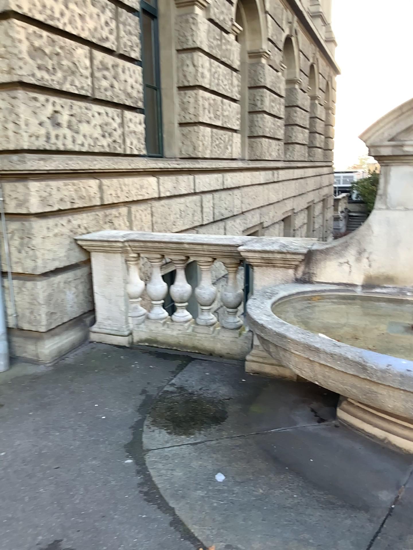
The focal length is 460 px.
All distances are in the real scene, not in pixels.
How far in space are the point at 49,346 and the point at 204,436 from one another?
1793 mm

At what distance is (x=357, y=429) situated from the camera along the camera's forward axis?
2.88 meters

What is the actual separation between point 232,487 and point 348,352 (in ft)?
3.14

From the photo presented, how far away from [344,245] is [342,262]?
0.13 m

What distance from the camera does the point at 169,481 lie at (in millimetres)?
2455

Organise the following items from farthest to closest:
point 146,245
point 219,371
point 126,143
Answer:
point 126,143
point 146,245
point 219,371

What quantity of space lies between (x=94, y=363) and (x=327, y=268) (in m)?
2.13

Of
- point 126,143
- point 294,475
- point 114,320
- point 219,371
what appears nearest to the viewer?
point 294,475

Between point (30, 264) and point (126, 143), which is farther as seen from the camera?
point (126, 143)

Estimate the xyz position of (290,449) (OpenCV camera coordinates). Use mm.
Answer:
(503, 1070, 2705)

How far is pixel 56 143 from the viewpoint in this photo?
3957 mm

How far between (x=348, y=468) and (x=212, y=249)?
199 centimetres

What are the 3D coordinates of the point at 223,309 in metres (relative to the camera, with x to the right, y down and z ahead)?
(0.16, 0.36, 4.04)

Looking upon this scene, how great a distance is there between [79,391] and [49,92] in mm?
2495

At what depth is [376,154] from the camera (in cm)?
298

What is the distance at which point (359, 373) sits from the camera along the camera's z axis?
2141 millimetres

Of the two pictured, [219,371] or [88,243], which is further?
[88,243]

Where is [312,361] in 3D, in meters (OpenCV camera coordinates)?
(0.55, 0.48, 2.35)

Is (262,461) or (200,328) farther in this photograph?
(200,328)

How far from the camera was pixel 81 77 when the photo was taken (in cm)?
422

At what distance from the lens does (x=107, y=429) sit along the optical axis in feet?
9.67

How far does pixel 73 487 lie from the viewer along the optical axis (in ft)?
7.94

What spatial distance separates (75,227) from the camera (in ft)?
14.1
